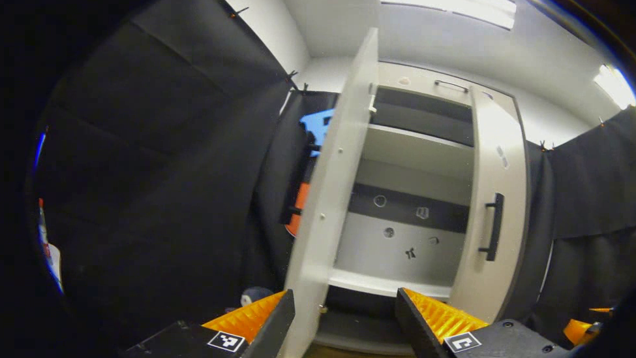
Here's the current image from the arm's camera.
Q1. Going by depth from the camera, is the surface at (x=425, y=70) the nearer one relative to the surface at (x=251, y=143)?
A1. yes

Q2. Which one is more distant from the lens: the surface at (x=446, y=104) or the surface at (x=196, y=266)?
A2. I'd go with the surface at (x=196, y=266).

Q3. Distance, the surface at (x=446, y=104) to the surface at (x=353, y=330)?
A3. roughly 81.3 centimeters

